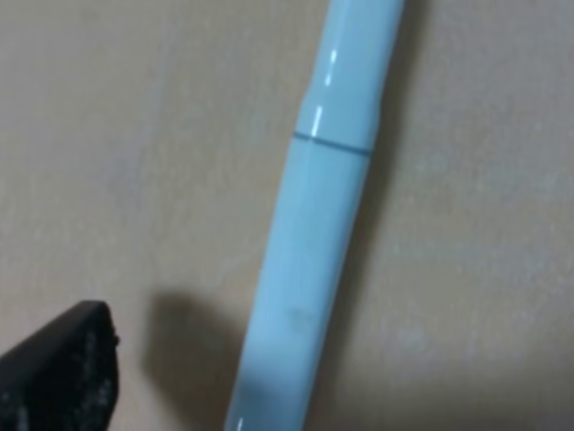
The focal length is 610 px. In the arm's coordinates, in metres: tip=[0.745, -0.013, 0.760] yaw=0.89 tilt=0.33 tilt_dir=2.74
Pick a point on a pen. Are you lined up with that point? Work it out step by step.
Pen: pixel (318, 206)
Going straight down, the gripper lands at: (351, 334)
Error right in the image ≈ -0.005 m
Error up in the image ≈ 0.028 m
Image right, in the arm's axes = (cos(yaw), sin(yaw)) = (cos(0.89), sin(0.89)) = (0.629, 0.777)
Image up, in the arm's axes = (-sin(yaw), cos(yaw)) = (-0.777, 0.629)
Move = error right × image right + error up × image up = -0.005 × (0.629, 0.777) + 0.028 × (-0.777, 0.629) = (-0.025, 0.014) m
New position = tip + move = (0.745, -0.013) + (-0.025, 0.014) = (0.720, 0.001) m
Distance to move = √((-0.025)² + 0.014²) = 0.029 m
Lined up (within 0.02 m)? 0.029 ≥ 0.02, so no
